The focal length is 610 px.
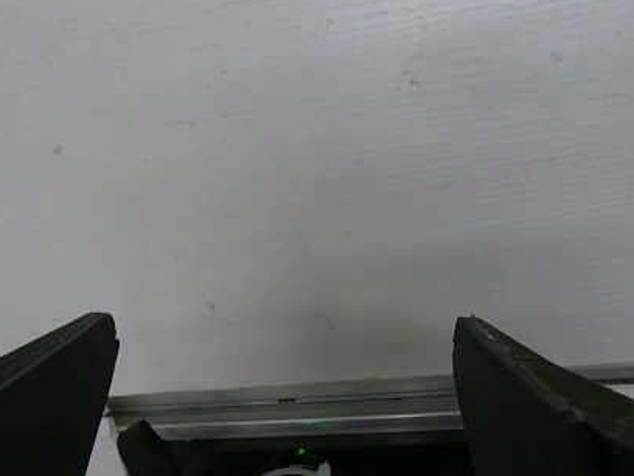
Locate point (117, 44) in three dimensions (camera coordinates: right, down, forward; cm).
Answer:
(-8.8, -8.5, 26.9)

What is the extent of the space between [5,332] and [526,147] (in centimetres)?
28.2

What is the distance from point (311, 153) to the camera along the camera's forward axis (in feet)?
0.872

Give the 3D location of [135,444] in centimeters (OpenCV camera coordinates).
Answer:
(-9.5, 10.8, 31.4)

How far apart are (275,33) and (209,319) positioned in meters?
0.138

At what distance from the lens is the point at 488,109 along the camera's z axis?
0.246m

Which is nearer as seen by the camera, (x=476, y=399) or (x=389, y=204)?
(x=476, y=399)

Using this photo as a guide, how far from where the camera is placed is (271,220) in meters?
0.278

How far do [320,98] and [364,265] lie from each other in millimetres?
75

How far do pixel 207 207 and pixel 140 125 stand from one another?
48 mm

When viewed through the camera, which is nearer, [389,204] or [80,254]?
[389,204]

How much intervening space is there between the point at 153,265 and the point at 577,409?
24.2 cm

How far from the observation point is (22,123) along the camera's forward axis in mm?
290

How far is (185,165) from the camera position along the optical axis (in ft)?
0.916

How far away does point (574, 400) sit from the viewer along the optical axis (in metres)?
0.090

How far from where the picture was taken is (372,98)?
254mm

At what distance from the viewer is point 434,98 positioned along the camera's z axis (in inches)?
9.81

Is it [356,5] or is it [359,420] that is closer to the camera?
[356,5]

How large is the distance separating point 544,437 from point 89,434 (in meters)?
0.093

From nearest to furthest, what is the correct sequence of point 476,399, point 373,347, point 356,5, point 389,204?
point 476,399 → point 356,5 → point 389,204 → point 373,347

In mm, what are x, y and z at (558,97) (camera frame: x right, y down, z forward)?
(94, -54, 240)

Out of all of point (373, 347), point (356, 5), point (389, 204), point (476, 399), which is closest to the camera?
point (476, 399)

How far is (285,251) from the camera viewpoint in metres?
0.282
